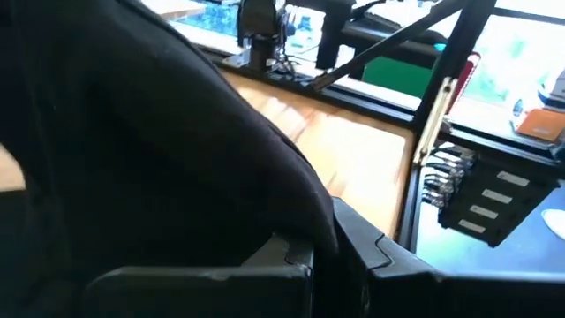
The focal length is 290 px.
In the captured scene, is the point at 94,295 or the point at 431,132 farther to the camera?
the point at 431,132

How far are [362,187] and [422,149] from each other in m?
0.19

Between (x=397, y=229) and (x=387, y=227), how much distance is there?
1.5 cm

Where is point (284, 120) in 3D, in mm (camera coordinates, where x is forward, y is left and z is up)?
(530, 0, 76)

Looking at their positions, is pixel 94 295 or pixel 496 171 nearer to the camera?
pixel 94 295

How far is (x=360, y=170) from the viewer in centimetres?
44.3

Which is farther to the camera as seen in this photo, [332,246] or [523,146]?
[523,146]

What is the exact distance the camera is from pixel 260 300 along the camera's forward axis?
0.04 meters

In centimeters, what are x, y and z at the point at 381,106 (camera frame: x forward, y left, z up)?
(62.7, -21.3, 12.1)

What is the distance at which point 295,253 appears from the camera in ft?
0.21

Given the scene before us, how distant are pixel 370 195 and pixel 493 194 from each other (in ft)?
1.45

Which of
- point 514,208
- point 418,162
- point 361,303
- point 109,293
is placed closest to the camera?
point 109,293

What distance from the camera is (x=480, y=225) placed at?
2.321ft

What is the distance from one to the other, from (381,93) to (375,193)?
1.183 feet

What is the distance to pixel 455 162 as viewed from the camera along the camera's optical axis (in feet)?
2.22

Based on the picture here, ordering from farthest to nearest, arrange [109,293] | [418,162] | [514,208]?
[514,208]
[418,162]
[109,293]

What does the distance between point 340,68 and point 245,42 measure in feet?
0.71

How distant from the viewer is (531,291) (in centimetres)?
3.4

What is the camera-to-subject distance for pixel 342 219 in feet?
0.28

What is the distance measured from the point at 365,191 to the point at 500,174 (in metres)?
0.42

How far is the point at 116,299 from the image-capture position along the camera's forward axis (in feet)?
0.12

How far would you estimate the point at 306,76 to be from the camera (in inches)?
26.46

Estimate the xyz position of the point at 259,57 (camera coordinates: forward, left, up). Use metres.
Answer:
(0.652, 0.057, 0.237)
